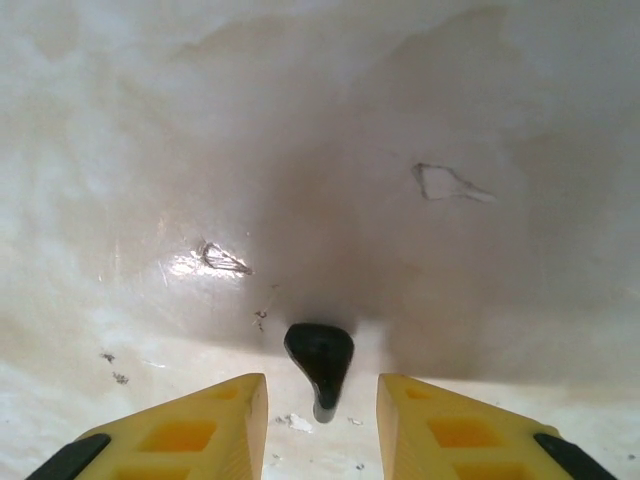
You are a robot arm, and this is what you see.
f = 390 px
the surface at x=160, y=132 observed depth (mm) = 82
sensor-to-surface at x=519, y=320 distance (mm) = 88
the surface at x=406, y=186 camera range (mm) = 79
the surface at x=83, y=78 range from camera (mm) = 79
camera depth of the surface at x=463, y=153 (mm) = 75
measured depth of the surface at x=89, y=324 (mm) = 108
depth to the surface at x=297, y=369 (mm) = 104
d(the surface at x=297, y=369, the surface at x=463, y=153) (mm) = 67
